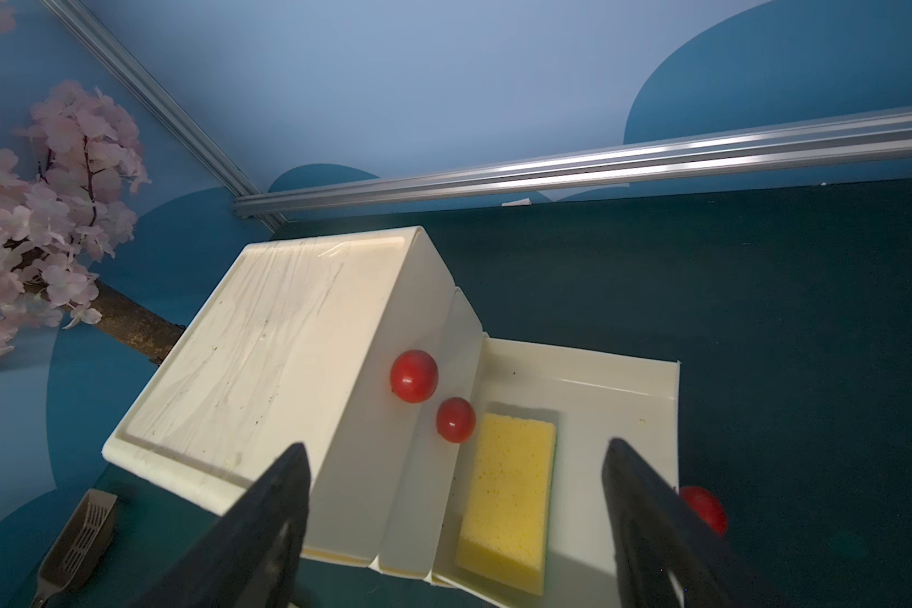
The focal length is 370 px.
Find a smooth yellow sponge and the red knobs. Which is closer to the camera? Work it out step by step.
Smooth yellow sponge: pixel (508, 491), depth: about 32.3 cm
Red knobs: pixel (414, 375), depth: about 23.5 cm
Compare the depths: 23.5 < 32.3
Answer: red knobs
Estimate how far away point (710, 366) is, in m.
0.34
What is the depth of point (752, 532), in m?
0.27
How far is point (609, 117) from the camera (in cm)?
44.6
